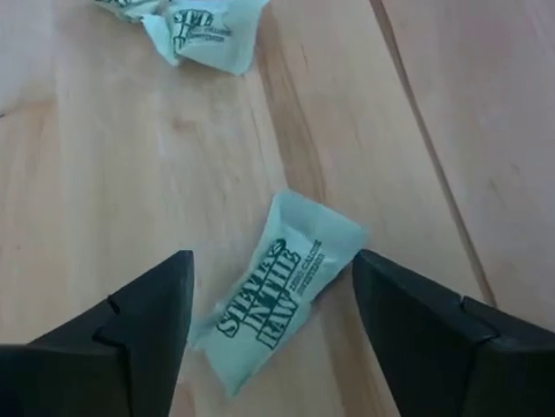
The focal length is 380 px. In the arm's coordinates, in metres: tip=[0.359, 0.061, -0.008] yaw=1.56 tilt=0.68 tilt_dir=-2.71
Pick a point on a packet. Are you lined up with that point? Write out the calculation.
Packet: at (311, 241)
Where the gripper would land if lowered straight down: (283, 271)
Gap right in the picture ≈ 0.008 m
Gap up in the picture ≈ 0.008 m
Picture right, in the arm's axes = (cos(yaw), sin(yaw)) = (cos(1.56), sin(1.56)) = (0.011, 1.000)
Picture up, in the arm's axes = (-sin(yaw), cos(yaw)) = (-1.000, 0.011)
Move = gap right × picture right + gap up × picture up = 0.008 × (0.011, 1.000) + 0.008 × (-1.000, 0.011) = (-0.008, 0.008) m
Goal = tip + move = (0.359, 0.061) + (-0.008, 0.008) = (0.351, 0.069) m
Length of the move = √((-0.008)² + 0.008²) = 0.011 m
Lined up (within 0.02 m)? 0.011 < 0.02, so yes
